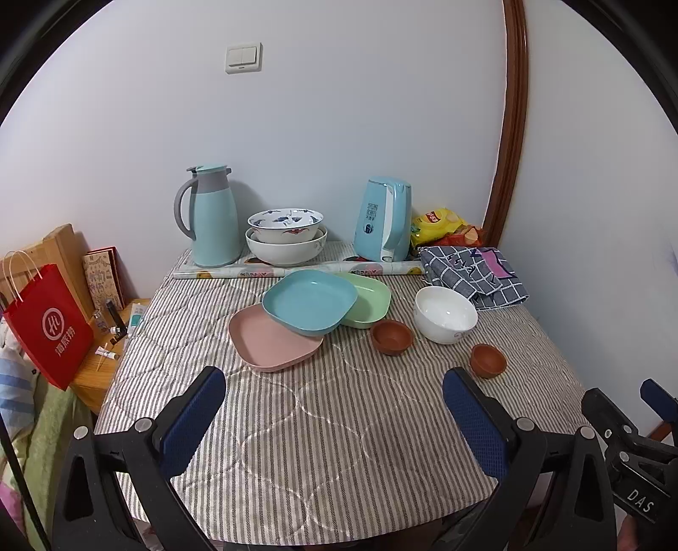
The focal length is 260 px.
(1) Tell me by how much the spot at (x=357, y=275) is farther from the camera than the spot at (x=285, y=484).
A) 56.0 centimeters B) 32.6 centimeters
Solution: B
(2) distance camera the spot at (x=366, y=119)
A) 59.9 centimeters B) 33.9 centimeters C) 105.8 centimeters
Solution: A
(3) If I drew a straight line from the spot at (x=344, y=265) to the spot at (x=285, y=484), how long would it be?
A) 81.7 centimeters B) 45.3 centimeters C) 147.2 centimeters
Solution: B
